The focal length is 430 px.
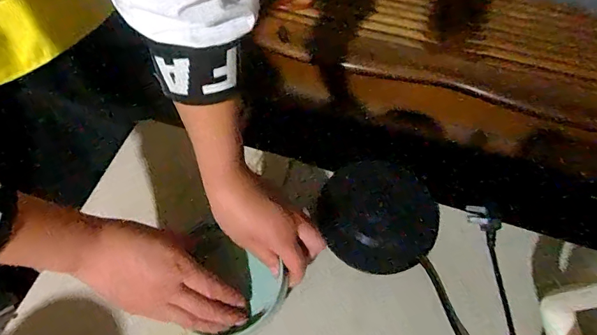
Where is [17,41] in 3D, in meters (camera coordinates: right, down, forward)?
(-0.312, -0.140, 0.484)

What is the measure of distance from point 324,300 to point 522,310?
0.212 metres

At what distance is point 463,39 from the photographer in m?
1.060

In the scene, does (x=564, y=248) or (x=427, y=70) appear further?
(x=427, y=70)

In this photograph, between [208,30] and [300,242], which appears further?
[300,242]

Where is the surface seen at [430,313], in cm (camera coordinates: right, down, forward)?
(14.3, 15.9, 47.1)

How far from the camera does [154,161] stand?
577 millimetres

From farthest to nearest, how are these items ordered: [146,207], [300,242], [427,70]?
[427,70] > [146,207] > [300,242]

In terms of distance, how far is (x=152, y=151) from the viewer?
578 millimetres

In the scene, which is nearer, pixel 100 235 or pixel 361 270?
pixel 100 235

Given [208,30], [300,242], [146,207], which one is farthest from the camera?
[146,207]

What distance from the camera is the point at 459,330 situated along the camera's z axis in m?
0.458

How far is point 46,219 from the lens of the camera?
0.349 m

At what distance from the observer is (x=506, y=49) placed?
949 mm

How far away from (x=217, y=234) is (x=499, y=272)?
320mm

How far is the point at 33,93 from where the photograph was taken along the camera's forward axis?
1.742 feet

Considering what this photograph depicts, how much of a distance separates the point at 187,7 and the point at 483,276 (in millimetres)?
418

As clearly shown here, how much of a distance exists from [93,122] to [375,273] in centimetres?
40.1

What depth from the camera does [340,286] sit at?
1.628 feet

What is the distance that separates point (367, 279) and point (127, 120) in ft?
1.206

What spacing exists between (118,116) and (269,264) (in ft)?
0.960

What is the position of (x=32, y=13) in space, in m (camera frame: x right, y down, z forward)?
(-0.294, -0.170, 0.481)

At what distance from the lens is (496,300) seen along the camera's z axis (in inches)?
18.84
